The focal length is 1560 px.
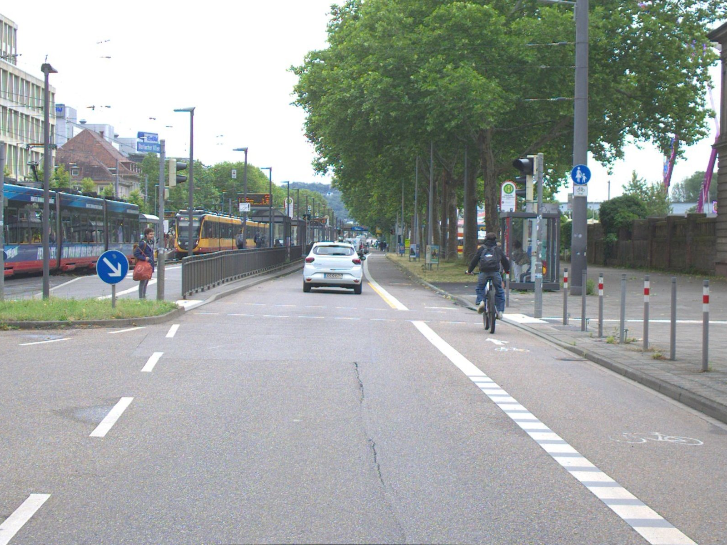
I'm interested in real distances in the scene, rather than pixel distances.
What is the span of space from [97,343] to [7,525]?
1437 cm

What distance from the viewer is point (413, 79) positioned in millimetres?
61037

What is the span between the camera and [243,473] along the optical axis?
10.7m

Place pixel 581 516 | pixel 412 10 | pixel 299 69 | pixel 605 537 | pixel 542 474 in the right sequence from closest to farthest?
pixel 605 537 < pixel 581 516 < pixel 542 474 < pixel 412 10 < pixel 299 69

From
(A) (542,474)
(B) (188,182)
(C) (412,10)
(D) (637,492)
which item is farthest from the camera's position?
(C) (412,10)

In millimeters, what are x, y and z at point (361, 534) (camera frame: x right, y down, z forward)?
(-14, 1421, 8517)

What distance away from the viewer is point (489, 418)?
14721 millimetres

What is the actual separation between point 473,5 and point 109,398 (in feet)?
153

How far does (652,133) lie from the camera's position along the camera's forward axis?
70002 mm

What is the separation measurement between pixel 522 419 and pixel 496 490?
14.4ft

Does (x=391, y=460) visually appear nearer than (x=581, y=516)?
No

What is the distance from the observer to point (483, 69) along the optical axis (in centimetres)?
6023

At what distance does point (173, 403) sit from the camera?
15.1 metres

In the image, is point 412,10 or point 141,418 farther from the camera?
point 412,10

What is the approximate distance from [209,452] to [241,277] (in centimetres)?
3574

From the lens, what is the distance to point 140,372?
1830 centimetres

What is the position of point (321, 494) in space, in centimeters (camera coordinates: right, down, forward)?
(-27, 141, 993)

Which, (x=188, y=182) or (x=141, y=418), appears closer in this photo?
(x=141, y=418)

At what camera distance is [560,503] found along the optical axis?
995cm

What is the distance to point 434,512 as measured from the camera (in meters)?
9.34

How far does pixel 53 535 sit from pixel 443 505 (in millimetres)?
2546

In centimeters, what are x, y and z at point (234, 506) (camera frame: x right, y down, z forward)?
(-77, 139, 927)

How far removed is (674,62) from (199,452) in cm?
5563
